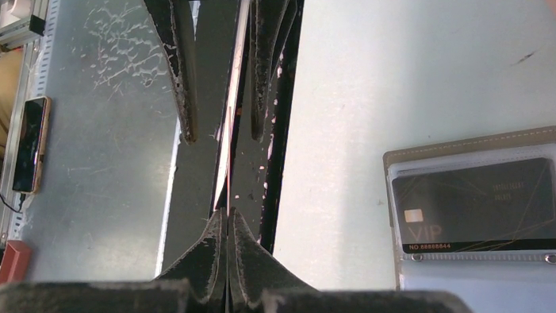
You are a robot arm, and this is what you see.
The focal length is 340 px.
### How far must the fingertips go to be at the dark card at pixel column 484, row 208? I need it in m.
0.174

